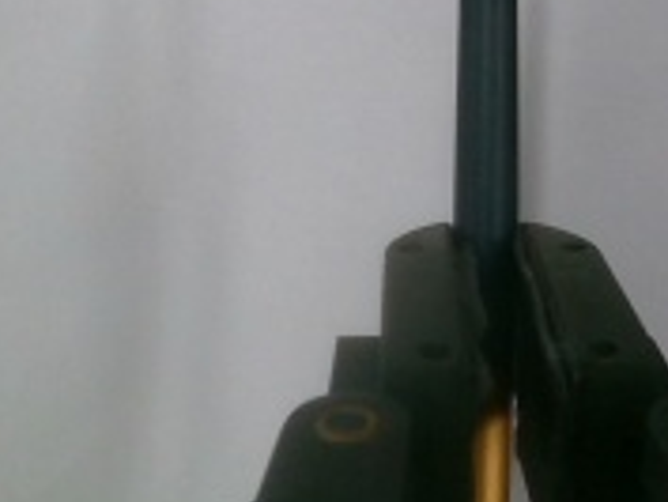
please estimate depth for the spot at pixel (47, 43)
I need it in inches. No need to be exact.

About 8 inches

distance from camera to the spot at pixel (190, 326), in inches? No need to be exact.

About 7 inches

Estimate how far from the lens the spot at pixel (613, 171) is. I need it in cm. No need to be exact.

About 20 centimetres

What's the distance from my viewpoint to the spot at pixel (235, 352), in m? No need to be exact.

About 0.19 metres

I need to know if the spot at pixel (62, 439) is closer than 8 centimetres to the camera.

Nope

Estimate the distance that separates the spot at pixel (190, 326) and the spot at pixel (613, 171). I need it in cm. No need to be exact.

About 11 centimetres

